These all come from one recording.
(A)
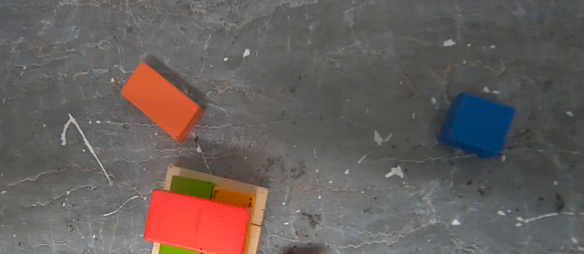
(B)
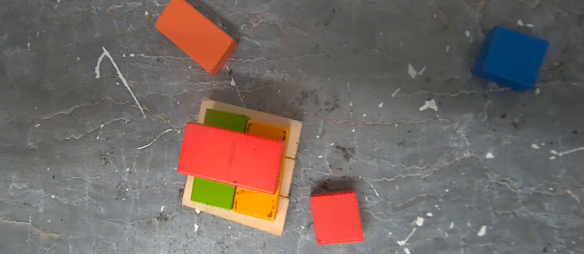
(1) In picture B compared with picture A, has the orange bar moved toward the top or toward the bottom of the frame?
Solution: toward the top
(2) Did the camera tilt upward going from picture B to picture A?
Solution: yes
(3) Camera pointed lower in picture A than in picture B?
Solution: no
